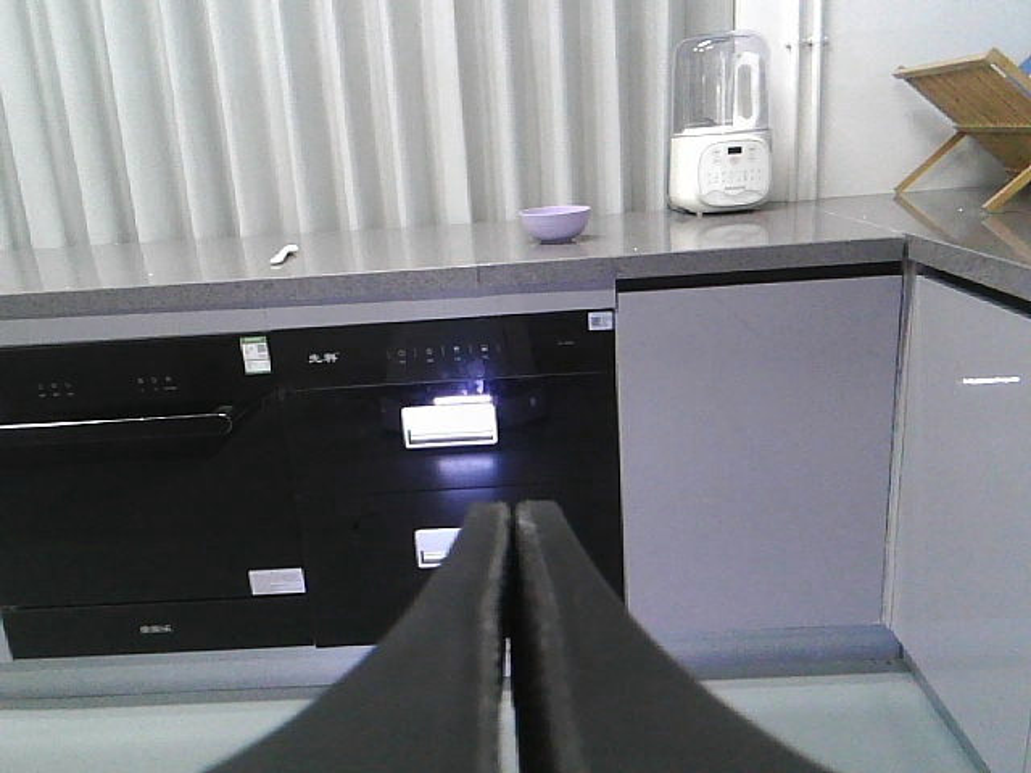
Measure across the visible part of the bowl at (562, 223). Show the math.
Physical size ≈ 11.3 cm
Edge pixels: (522, 223), (585, 223)
Apparent size = 585 - 522 = 63 px
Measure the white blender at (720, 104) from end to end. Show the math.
Physical size ≈ 36.1 cm
Edge pixels: (720, 34), (720, 210)
Apparent size = 210 - 34 = 176 px
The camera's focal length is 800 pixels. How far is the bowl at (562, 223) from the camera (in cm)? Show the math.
Distance = focal length × physical size / apparent size = 800 × 11.3 / 63 = 143.5 cm
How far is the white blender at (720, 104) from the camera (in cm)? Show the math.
Distance = focal length × physical size / apparent size = 800 × 36.1 / 176 = 164.1 cm
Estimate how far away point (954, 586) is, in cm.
121.4
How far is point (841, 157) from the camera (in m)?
1.82
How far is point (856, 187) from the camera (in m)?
1.84
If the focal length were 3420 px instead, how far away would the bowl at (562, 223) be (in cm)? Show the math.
Distance = focal length × physical size / apparent size = 3420 × 11.3 / 63 = 613.4 cm
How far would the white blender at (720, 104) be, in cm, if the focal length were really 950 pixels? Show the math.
Distance = focal length × physical size / apparent size = 950 × 36.1 / 176 = 194.9 cm
